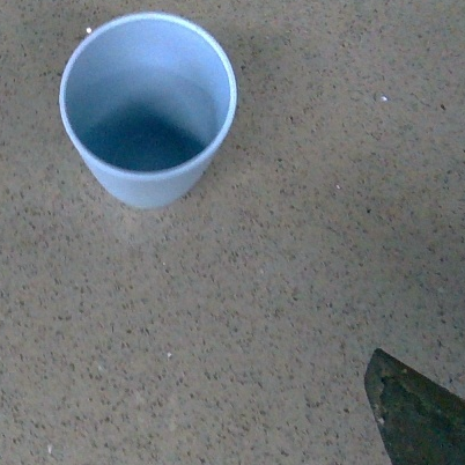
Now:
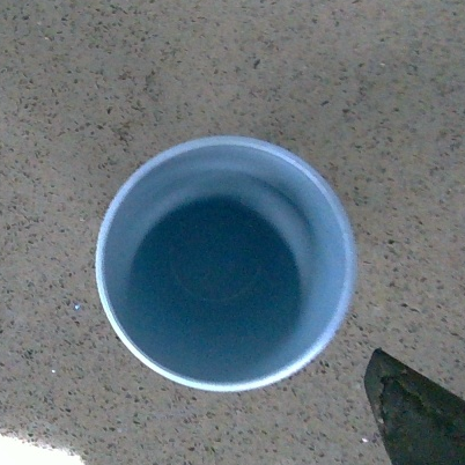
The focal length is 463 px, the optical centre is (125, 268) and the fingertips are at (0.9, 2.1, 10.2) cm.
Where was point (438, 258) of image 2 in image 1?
[314, 171]
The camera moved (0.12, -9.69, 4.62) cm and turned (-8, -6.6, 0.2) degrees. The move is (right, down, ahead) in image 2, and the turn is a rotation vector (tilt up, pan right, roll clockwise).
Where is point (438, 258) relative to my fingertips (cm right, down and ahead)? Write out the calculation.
Same point in image 1: (314, 171)
Lens distortion: small
Corrected for the turn = (314, 171) rotated by (8, 6.6, -0.2) degrees = (389, 92)
Shift in y = 92 - 258 = -166 px
Pixels from centre = 92 - 268 = -176 px
Depth = (focal length · move down - pixels from centre · move ahead) / shift = (463 · (-9.69) - (-176) · 4.62) / (-166) = (-4486.47 - (-813.12)) / (-166) = -3673.35 / (-166) = 22.1 cm
Right of the camera ≈ 15.1 cm
Down from the camera ≈ -0.5 cm
From the fingertips = (right, down, depth) - fingertips = (15.1, -0.5, 22.1) - (0.9, 2.1, 10.2) = (14.2, -2.6, 11.9) cm
Between the fingers? no
